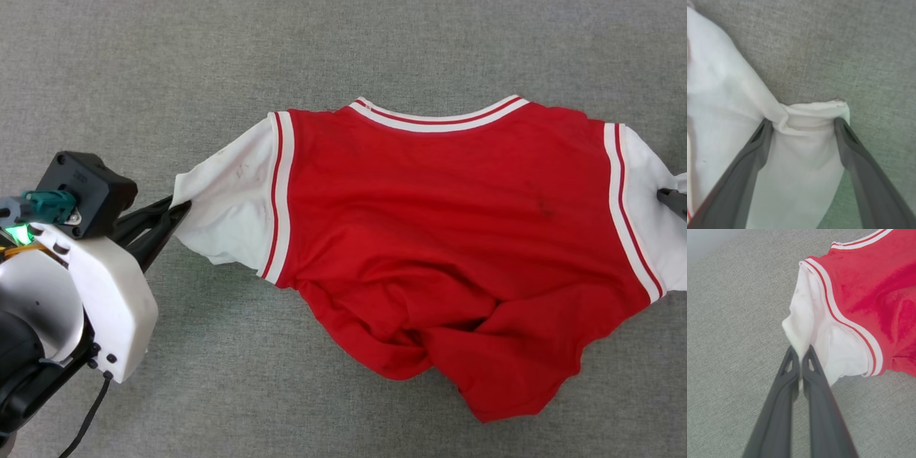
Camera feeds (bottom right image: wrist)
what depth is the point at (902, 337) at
0.173 m.
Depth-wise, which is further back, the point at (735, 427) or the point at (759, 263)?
The point at (759, 263).
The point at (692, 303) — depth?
0.256 m.
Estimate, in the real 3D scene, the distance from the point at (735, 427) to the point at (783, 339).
0.116 m.
